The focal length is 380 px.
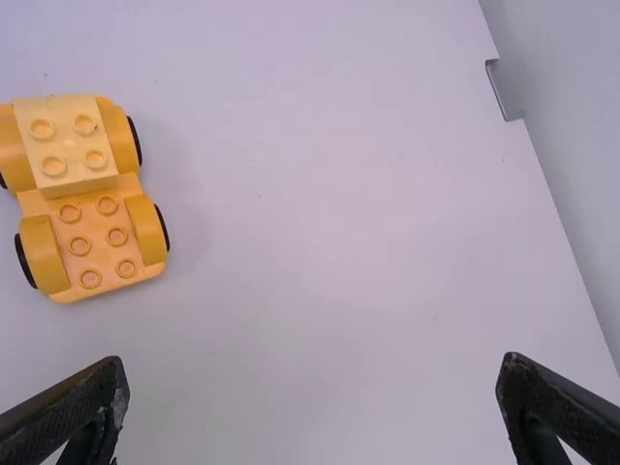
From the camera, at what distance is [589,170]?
1.227ft

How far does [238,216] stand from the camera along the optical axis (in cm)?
23.1

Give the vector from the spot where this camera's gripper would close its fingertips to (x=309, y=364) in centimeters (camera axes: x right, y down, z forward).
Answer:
(-0.2, 4.5, 14.1)

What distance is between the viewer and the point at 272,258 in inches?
9.32

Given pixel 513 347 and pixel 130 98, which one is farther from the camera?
pixel 513 347

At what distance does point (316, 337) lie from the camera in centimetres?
24.1

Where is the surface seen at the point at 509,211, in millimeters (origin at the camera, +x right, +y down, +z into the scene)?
(185, -24, 353)

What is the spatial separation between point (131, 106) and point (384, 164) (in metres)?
0.177

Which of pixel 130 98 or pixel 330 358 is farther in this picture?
pixel 330 358

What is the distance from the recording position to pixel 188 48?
0.770ft

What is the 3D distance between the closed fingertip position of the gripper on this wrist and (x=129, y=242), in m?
0.128

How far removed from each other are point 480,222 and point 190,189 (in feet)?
0.807

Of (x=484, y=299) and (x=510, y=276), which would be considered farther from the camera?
(x=510, y=276)

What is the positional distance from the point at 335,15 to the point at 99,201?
22.9 cm

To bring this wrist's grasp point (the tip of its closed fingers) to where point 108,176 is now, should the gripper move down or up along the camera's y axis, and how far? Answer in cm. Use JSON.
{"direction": "up", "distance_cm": 6.2}

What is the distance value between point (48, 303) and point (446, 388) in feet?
0.856

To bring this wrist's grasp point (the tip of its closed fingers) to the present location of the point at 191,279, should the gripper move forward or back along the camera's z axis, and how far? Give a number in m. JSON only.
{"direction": "forward", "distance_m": 0.118}

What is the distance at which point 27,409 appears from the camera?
0.220 feet

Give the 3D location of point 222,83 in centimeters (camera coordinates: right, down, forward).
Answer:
(-5.7, -9.8, 24.1)

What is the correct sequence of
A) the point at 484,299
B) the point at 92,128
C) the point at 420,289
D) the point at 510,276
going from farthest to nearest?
the point at 510,276, the point at 484,299, the point at 420,289, the point at 92,128

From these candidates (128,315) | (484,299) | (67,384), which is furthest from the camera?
(484,299)

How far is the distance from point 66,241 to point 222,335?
9.2cm

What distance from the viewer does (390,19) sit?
0.324 m

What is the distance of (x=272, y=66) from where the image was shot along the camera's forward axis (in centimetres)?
26.1

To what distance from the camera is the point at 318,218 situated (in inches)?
10.11

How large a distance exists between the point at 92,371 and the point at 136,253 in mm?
109

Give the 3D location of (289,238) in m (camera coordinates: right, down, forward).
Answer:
(-0.014, 0.001, 0.244)
